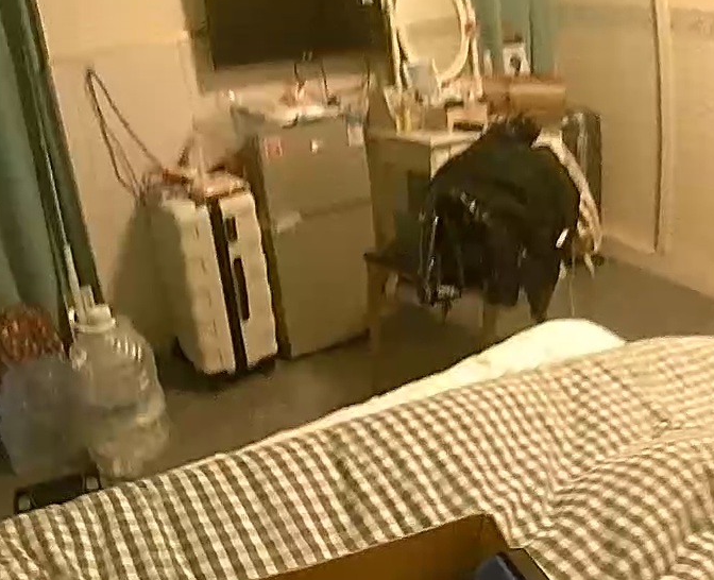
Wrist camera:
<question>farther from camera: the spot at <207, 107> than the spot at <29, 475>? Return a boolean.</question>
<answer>true</answer>
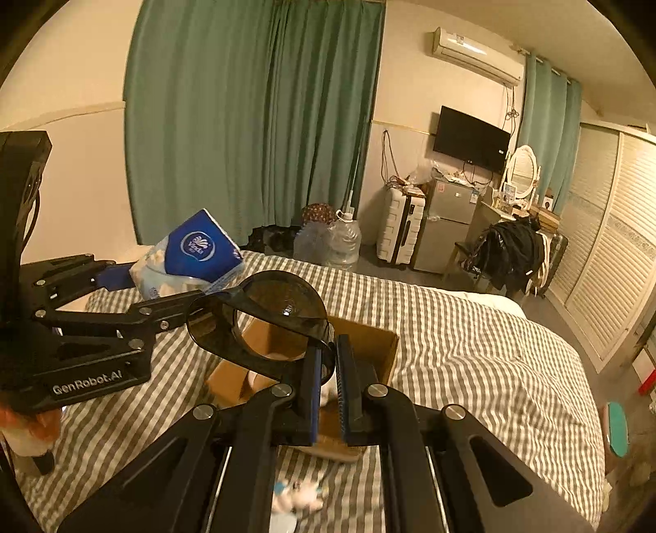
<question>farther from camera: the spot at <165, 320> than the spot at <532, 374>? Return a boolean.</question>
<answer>false</answer>
